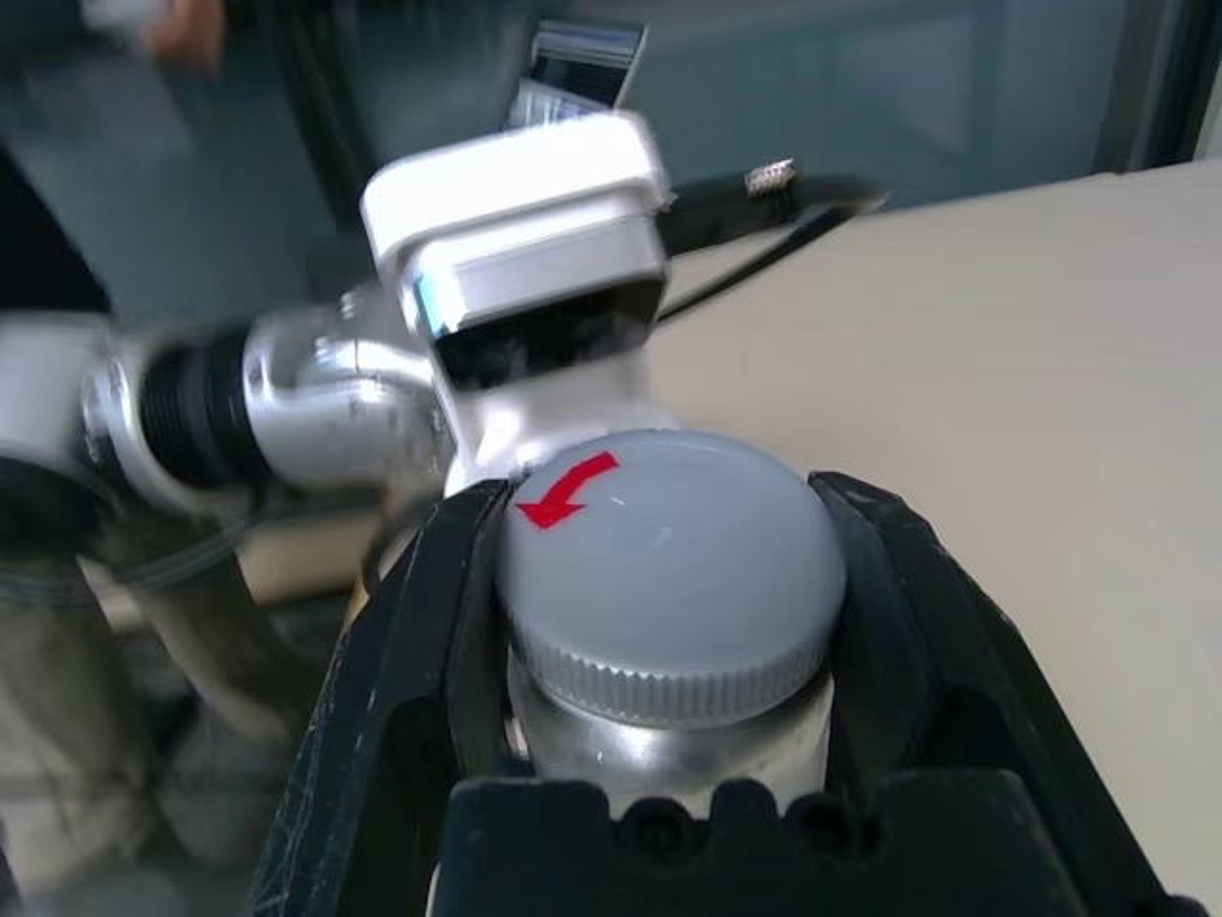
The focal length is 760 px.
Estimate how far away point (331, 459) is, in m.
0.217
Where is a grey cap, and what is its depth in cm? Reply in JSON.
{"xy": [673, 572], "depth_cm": 10.3}
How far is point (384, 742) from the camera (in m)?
0.072
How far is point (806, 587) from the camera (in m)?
0.100
